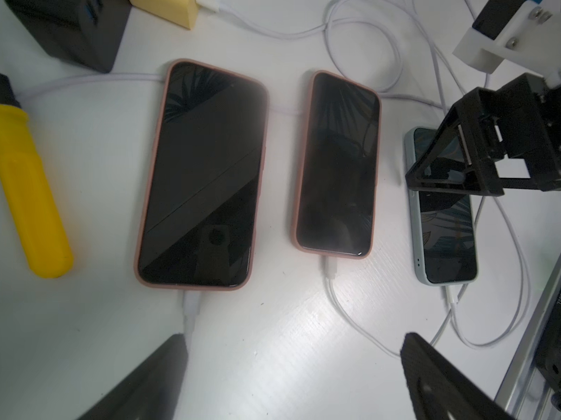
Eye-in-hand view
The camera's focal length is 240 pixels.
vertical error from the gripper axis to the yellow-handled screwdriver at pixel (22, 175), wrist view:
4.5cm up.
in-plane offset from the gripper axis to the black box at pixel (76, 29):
11.7cm left, 11.2cm up.
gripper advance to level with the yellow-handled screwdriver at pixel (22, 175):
6.0cm.
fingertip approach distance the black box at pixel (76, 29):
9.2cm.
